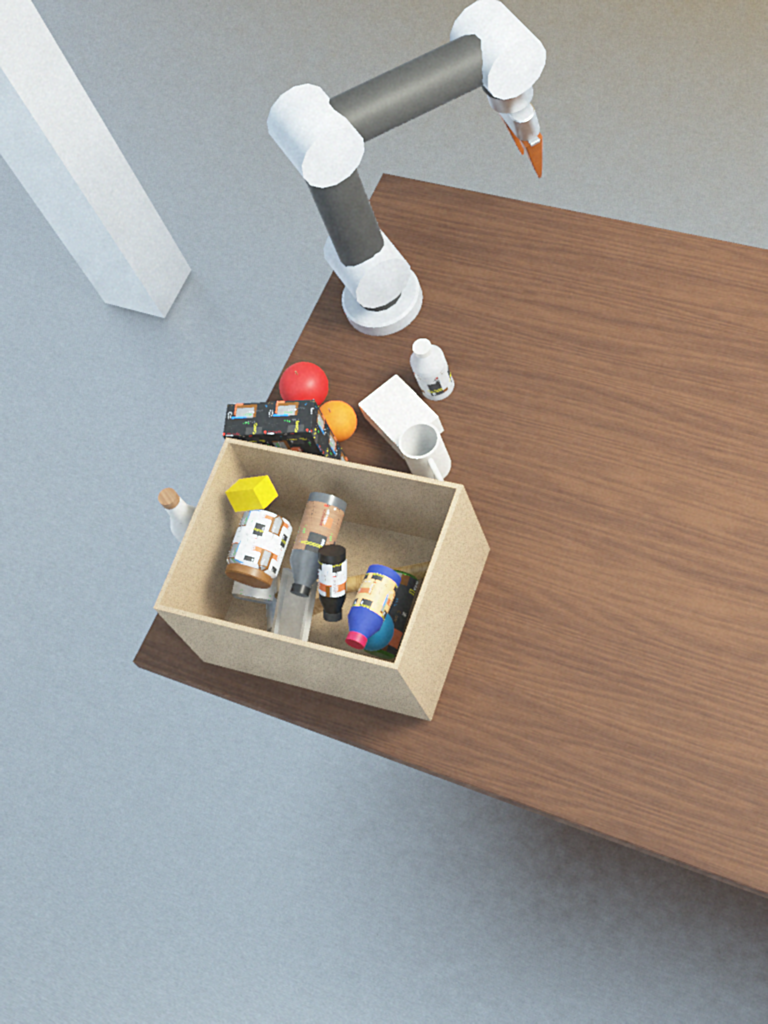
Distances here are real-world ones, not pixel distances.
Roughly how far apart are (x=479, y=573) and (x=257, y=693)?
40.2 cm

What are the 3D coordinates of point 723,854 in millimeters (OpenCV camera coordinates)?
(476, 481, 2119)

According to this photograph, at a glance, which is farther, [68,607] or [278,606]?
[68,607]

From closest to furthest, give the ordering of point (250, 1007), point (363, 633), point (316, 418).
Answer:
point (363, 633) < point (316, 418) < point (250, 1007)

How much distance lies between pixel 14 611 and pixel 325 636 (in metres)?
1.418

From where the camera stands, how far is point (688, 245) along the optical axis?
2597 mm

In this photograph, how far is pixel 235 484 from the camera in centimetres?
237.2

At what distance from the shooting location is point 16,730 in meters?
3.452

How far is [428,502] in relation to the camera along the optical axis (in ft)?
7.613

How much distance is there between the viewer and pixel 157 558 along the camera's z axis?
357.1 cm

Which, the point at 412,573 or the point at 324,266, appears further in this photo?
the point at 324,266

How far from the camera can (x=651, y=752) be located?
2210mm

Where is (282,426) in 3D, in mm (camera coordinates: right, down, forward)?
(-160, -134, 2375)

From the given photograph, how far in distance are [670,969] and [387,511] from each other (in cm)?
112.3

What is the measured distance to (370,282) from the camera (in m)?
2.542

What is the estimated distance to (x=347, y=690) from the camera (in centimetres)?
232.0

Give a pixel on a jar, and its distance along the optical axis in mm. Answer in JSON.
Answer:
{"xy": [258, 548], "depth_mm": 2317}

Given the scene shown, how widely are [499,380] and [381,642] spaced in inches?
21.41
